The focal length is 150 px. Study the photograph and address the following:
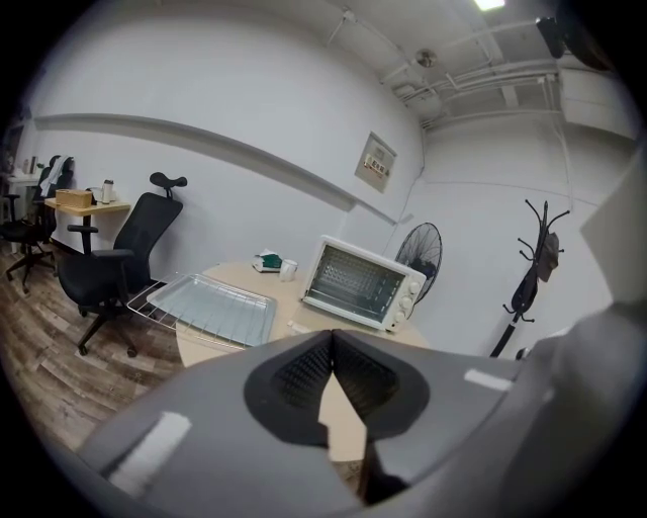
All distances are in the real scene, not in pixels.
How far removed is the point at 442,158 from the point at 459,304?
1.70m

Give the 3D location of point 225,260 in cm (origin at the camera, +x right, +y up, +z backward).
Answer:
(-90.9, -0.7, -123.9)

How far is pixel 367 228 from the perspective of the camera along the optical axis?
1.66m

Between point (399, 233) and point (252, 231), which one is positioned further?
point (399, 233)

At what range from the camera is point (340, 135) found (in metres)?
1.16

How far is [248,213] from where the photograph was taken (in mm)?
1201

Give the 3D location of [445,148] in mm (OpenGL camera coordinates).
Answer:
(1495, 1406, -1372)

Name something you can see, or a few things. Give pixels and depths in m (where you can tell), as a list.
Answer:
- wall plate (379, 162): 1.445 m
- wire rack (141, 300)

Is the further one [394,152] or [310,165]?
[394,152]

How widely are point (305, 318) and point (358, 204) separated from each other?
53.66 inches

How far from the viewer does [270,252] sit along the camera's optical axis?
74.0cm

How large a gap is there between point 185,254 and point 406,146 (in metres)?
2.65

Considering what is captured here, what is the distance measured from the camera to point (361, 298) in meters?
0.71

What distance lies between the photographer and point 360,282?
29.93 inches

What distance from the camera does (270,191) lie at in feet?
4.00

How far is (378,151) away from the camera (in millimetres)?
1399

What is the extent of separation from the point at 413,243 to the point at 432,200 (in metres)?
0.75

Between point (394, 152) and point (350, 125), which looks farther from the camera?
point (394, 152)
